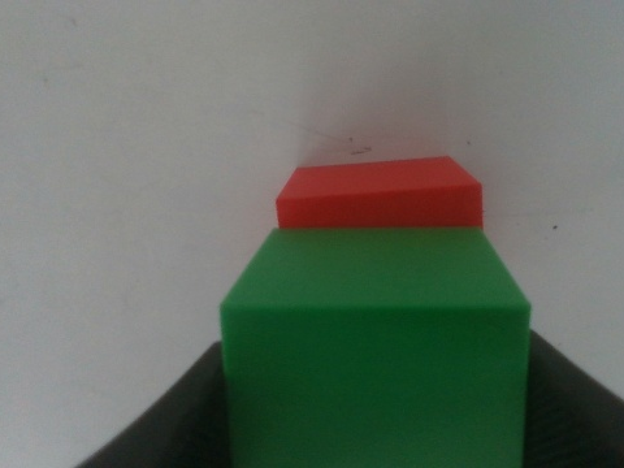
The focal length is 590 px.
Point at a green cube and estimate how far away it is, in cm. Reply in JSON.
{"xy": [375, 313], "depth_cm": 9.2}
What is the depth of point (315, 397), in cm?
9.5
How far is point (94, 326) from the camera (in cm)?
19.2
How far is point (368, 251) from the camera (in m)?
0.12
